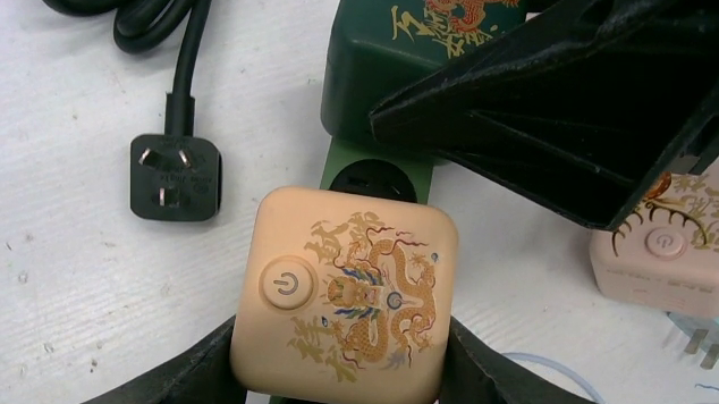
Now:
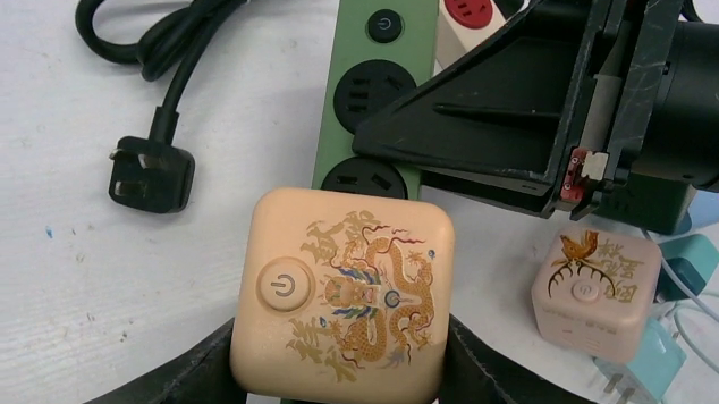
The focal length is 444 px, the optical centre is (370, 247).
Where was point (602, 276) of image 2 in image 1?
[686, 219]
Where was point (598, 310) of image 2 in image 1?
[685, 266]
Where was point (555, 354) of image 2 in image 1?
[620, 314]
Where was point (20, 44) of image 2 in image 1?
out of view
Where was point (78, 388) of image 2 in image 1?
out of view
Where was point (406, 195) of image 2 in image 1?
moved
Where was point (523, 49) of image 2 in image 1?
moved
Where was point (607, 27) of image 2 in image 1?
out of view
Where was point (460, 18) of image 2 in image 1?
out of view
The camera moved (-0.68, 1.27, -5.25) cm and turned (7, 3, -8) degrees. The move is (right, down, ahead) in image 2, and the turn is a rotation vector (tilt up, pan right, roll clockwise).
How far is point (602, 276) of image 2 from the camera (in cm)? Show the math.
In image 1: (686, 219)
Lens distortion: small
Without the rotation = (686, 219) rotated by (-7, -3, 8) degrees = (651, 315)
Shift in x = 651 - 602 = 49 px
Pixels from centre = 651 - 370 = 281 px
Depth = (focal length · move right - pixels from centre · move ahead) / shift = (444 · (-0.68) - 281 · (-5.25)) / 49 = (-301.92 - (-1475.25)) / 49 = 1173.33 / 49 = 23.9 cm
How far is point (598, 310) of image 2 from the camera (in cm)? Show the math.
In image 1: (685, 266)
Lens distortion: small
Without the rotation = (685, 266) rotated by (-7, -3, 8) degrees = (647, 361)
Shift in y = 361 - 310 = 51 px
Pixels from centre = 361 - 247 = 114 px
Depth = (focal length · move down - pixels from centre · move ahead) / shift = (444 · 1.27 - 114 · (-5.25)) / 51 = (563.88 - (-598.5)) / 51 = 1162.38 / 51 = 22.8 cm
